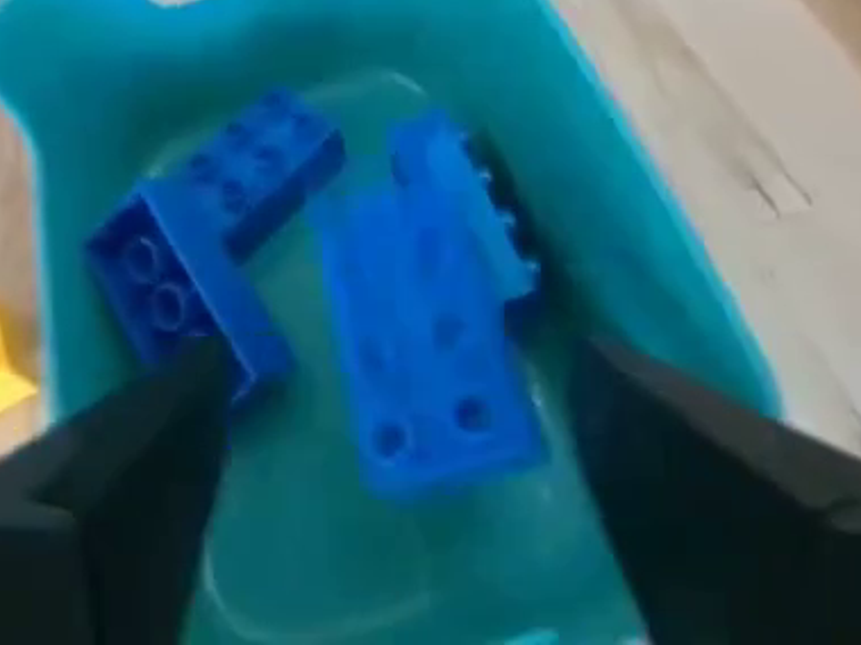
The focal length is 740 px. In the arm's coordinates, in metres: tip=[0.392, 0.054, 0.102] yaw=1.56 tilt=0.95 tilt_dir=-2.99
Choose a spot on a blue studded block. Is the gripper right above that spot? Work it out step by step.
Blue studded block: at (446, 425)
Spot straight below the gripper: (444, 476)
Error right in the picture ≈ 0.001 m
Error up in the picture ≈ 0.011 m
Picture right, in the arm's axes = (cos(yaw), sin(yaw)) = (cos(1.56), sin(1.56)) = (0.011, 1.000)
Picture up, in the arm's axes = (-sin(yaw), cos(yaw)) = (-1.000, 0.011)
Move = error right * picture right + error up * picture up = 0.001 * (0.011, 1.000) + 0.011 * (-1.000, 0.011) = (-0.011, 0.001) m
Goal = tip + move = (0.392, 0.054) + (-0.011, 0.001) = (0.381, 0.055) m
Distance to move = sqrt((-0.011)^2 + 0.001^2) = 0.011 m
Lined up (within 0.02 m)? 0.011 < 0.02, so yes
